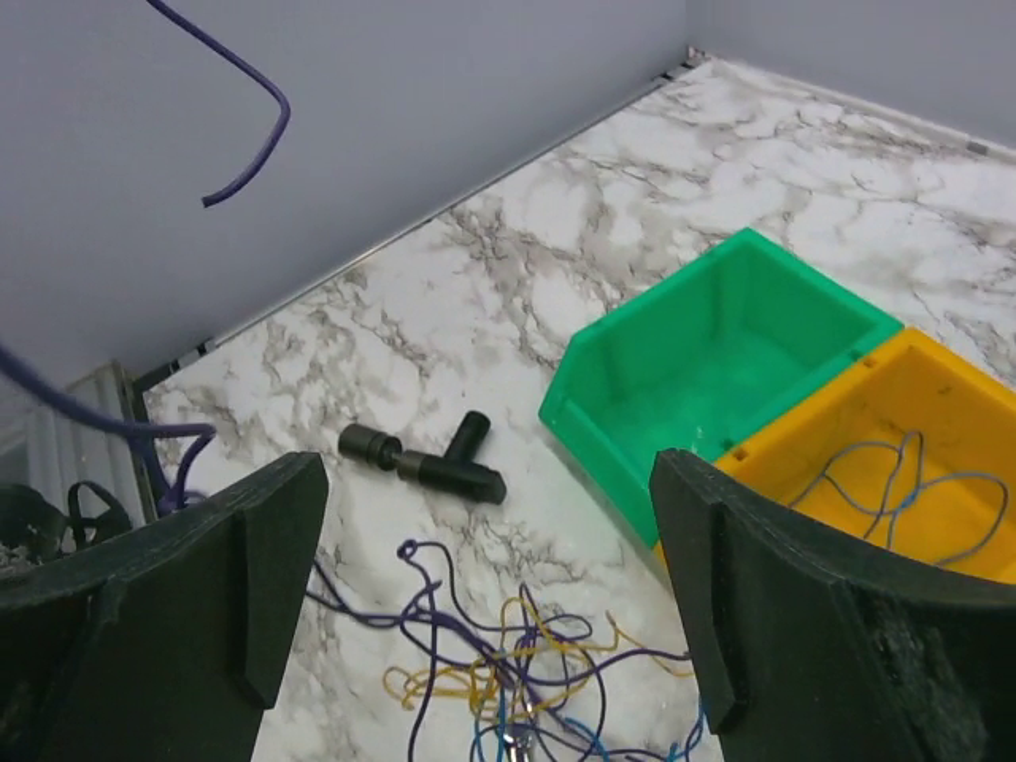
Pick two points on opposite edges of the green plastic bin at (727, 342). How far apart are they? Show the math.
True span ≈ 18.1 cm
Edges: (584, 466), (810, 268)
Span in the image = √((810 − 584)² + (466 − 268)²) = 300 px
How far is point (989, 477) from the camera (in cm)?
32.2
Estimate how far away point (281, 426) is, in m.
0.513
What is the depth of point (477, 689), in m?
0.351
